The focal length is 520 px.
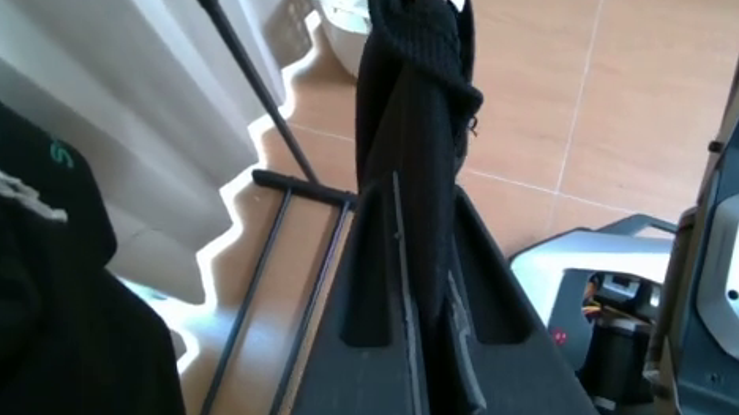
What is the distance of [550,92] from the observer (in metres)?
1.438

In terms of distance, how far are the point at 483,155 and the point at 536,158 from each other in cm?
13.7

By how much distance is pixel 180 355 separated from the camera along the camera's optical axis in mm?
1310

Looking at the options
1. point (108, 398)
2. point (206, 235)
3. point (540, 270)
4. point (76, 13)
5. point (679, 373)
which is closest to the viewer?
point (679, 373)

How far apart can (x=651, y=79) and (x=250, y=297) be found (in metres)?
1.243

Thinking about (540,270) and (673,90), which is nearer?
(540,270)

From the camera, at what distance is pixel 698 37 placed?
1.436 metres

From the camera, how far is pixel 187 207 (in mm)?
1212

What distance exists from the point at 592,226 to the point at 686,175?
28.0 cm

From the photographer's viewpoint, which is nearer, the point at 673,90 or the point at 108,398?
the point at 108,398

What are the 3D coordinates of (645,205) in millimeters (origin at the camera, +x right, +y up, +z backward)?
(697, 4, -1288)

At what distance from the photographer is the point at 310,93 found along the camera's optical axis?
1543 millimetres

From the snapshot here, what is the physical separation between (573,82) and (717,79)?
378 mm

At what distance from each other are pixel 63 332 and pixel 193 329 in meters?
0.952

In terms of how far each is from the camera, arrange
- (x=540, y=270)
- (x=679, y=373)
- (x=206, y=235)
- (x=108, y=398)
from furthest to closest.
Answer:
(x=206, y=235) → (x=540, y=270) → (x=108, y=398) → (x=679, y=373)

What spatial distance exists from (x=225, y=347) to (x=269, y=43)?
2.624 ft

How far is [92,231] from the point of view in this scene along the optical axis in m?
0.673

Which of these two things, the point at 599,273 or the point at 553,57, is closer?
the point at 599,273

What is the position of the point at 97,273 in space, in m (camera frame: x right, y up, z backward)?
(-0.308, -0.075, -0.581)

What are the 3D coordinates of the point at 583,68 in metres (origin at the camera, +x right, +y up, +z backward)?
(0.607, 0.395, -1.451)

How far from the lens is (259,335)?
1.313 metres

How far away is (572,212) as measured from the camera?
1.306 metres

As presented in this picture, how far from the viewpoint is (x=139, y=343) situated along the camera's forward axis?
1.904ft
